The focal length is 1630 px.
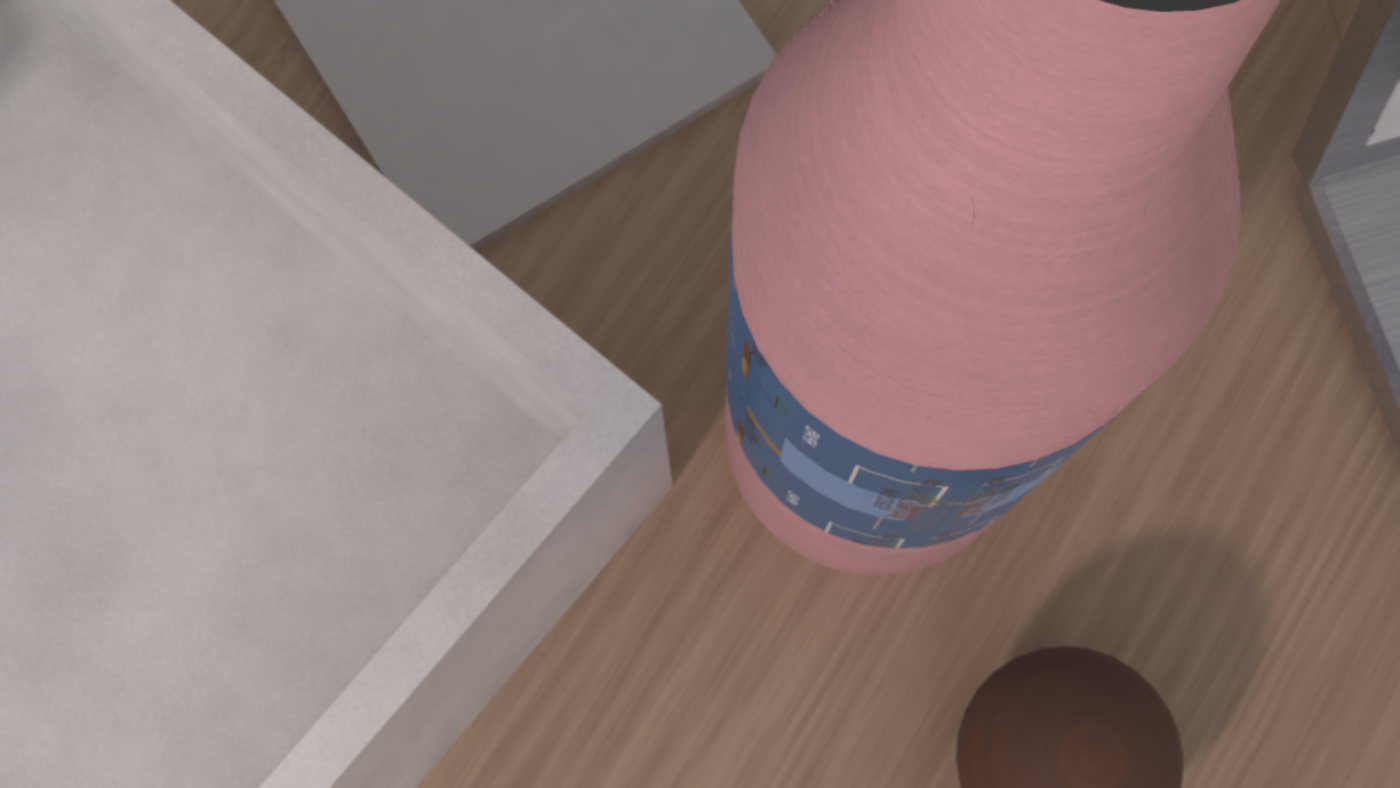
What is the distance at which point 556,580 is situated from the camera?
0.284 m

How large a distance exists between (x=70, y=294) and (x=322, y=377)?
55 millimetres

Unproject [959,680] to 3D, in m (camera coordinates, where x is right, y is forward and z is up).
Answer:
(0.050, 0.317, -0.056)

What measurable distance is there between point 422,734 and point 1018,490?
110 millimetres

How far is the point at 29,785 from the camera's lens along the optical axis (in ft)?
1.019

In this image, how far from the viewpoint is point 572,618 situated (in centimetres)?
32.0

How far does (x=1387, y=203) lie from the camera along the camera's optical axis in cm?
32.5

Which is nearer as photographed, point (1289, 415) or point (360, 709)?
point (360, 709)

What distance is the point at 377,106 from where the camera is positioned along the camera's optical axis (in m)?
0.340

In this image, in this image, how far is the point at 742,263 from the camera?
0.198 m

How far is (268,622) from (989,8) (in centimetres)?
23.0

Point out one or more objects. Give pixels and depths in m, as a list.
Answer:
- ball (1068,726): 0.277 m

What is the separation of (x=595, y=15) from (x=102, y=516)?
14.3 centimetres

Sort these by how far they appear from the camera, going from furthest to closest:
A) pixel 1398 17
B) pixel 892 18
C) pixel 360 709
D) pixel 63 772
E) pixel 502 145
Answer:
pixel 502 145
pixel 63 772
pixel 1398 17
pixel 360 709
pixel 892 18

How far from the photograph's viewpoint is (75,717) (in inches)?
12.34

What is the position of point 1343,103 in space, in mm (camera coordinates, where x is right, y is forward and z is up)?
(120, 305, 54)

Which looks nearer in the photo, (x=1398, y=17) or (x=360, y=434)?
(x=1398, y=17)

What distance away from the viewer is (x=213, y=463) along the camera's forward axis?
0.324 meters
